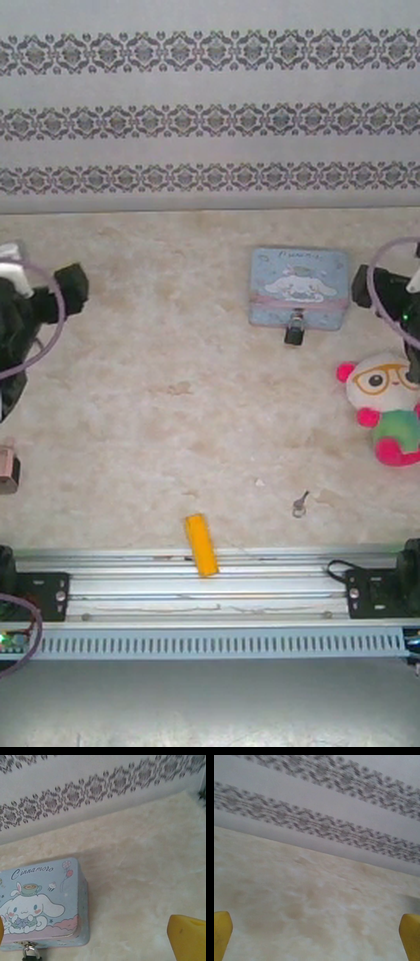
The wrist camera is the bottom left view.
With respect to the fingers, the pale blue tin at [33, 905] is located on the left.
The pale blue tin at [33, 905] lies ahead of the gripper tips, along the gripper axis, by 132 mm.
